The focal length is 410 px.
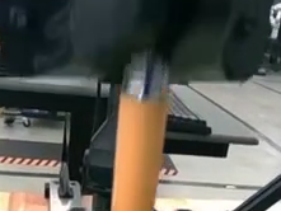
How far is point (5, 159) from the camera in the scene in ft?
9.63

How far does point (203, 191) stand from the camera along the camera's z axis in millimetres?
2818

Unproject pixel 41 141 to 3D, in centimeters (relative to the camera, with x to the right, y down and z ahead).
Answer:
(-84.0, 30.6, 339.6)

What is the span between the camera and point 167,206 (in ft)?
2.24

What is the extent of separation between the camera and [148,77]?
3.36 inches

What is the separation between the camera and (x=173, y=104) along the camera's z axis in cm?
108.6

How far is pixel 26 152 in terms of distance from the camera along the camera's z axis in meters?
3.13

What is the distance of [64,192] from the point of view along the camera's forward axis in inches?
25.18

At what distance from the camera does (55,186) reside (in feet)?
2.22

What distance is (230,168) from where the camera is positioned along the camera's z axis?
3.29 metres
